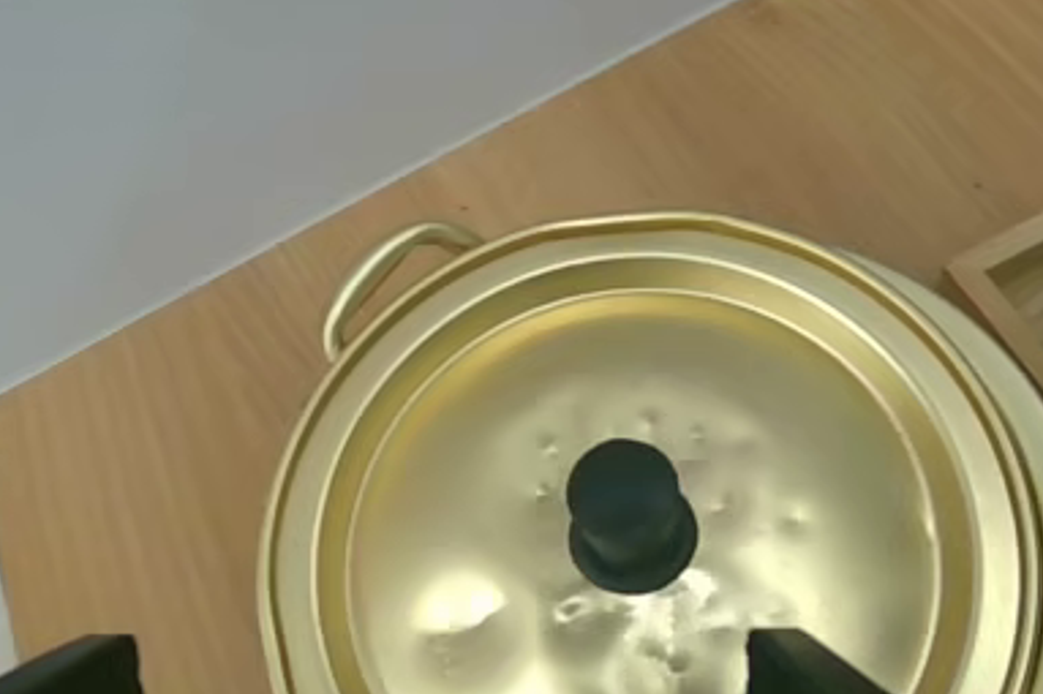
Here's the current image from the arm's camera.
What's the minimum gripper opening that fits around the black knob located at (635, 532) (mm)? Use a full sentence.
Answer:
A grasp on the black knob located at (635, 532) requires a jaw opening of about 25 millimeters.
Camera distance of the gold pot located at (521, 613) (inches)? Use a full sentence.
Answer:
In this image, the depth of the gold pot located at (521, 613) is roughly 9.2 inches.
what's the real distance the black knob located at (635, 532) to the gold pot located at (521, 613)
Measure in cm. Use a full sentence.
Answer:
The direct distance between the black knob located at (635, 532) and the gold pot located at (521, 613) works out to 4.0 centimeters.
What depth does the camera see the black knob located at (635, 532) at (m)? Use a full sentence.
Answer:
The range from the camera to the black knob located at (635, 532) is 0.210 meters.
